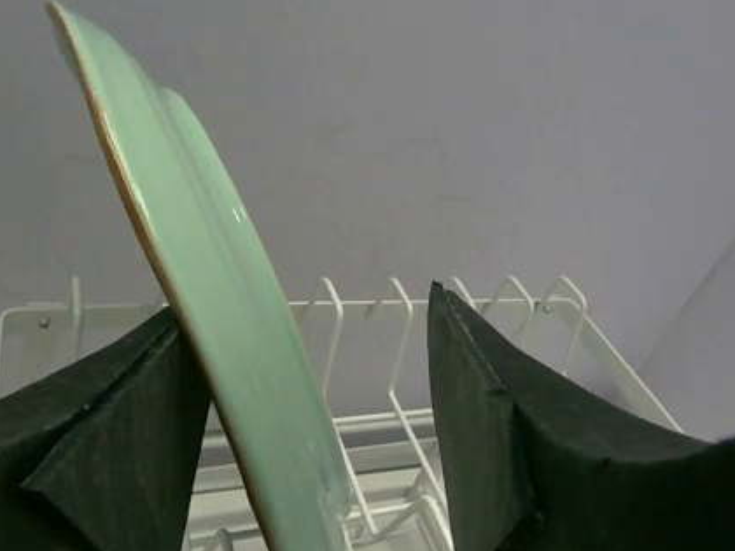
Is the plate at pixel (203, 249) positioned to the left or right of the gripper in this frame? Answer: Left
